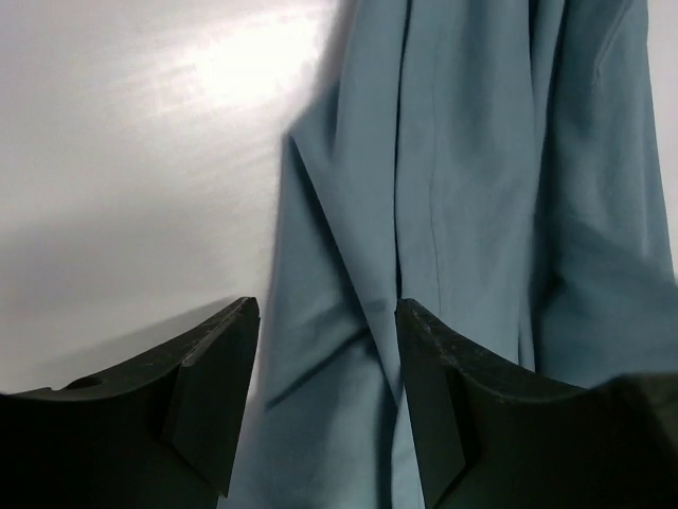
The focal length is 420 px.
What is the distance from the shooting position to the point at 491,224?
0.185m

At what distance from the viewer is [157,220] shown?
0.448 ft

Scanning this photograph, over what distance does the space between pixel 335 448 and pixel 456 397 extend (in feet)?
0.371

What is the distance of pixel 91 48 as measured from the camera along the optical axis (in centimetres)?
11.9

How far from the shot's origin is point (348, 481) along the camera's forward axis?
0.175 metres

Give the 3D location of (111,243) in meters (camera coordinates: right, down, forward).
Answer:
(-0.074, -0.005, 0.132)

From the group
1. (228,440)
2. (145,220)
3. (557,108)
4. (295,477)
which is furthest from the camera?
(557,108)

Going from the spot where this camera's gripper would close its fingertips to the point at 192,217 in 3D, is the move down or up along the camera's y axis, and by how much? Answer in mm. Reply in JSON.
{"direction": "up", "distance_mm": 31}

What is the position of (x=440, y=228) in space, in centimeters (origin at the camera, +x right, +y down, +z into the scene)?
(4.1, -1.3, 17.4)

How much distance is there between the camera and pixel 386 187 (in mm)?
159

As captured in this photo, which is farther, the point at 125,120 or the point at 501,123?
the point at 501,123

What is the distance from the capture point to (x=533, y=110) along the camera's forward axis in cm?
18.7

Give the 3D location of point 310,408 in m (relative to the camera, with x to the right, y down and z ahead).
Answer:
(-0.013, 0.060, 0.168)

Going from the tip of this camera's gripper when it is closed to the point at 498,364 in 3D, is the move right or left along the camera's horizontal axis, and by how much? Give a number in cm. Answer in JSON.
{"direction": "right", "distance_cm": 3.8}

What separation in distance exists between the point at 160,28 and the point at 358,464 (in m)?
0.179

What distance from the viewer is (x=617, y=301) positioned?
0.656 ft

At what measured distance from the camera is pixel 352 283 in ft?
0.526

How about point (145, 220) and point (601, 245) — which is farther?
point (601, 245)

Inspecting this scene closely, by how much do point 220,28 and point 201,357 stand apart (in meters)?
0.106

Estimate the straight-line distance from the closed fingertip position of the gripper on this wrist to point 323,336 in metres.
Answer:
0.023

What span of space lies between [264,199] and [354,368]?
0.254ft

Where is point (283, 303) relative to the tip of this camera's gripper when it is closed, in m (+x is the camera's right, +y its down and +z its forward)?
(-0.017, 0.000, 0.010)

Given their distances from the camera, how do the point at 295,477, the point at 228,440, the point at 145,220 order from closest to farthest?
the point at 228,440 → the point at 145,220 → the point at 295,477

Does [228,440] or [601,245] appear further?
[601,245]

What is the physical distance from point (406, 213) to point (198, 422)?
4.31 inches

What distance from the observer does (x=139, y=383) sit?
72 mm

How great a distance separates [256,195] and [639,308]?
0.187 m
